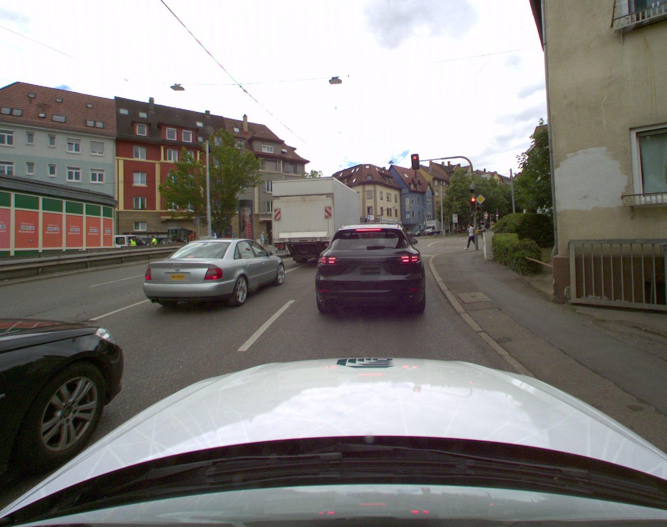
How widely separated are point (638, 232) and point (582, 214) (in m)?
0.84

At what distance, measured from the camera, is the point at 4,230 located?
1393 centimetres

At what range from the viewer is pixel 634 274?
17.3 feet

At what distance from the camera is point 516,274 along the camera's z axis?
347 inches

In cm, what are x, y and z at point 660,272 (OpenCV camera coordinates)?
(520, 15, 507)

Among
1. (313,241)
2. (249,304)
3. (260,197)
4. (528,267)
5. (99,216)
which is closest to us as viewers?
(249,304)

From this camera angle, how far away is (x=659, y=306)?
16.5 ft

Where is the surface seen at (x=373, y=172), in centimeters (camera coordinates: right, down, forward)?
(849, -1883, 6936)

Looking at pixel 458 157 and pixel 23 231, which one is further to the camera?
pixel 458 157

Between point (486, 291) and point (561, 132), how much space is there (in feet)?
11.2

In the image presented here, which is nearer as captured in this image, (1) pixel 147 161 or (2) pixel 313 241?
(2) pixel 313 241

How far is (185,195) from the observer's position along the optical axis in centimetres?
2901

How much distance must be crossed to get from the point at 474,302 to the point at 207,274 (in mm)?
5034

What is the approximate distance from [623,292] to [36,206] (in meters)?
19.9

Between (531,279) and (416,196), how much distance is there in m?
73.2

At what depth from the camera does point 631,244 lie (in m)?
5.34

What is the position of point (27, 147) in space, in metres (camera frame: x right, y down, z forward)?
(-33.84, -12.93, 39.80)

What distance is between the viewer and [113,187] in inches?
1740

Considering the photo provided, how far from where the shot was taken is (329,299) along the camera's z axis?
588 centimetres

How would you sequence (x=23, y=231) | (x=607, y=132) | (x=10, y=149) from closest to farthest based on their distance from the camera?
1. (x=607, y=132)
2. (x=23, y=231)
3. (x=10, y=149)

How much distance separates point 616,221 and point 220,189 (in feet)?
99.4

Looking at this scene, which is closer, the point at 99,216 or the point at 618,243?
the point at 618,243

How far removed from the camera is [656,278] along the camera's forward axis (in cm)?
512
